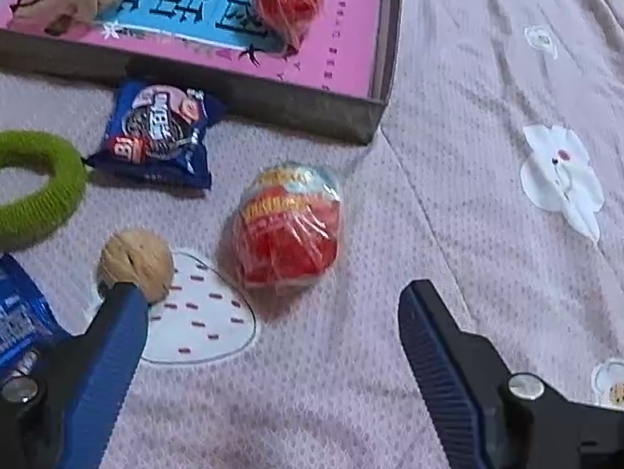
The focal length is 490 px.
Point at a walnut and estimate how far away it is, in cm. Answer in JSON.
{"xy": [135, 262], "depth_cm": 19.9}
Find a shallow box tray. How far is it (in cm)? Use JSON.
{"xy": [169, 75], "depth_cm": 27.7}
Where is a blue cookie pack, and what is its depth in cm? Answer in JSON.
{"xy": [160, 131], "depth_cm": 25.1}
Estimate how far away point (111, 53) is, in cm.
27.4
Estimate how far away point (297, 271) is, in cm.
19.4
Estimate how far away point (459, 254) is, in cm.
24.7
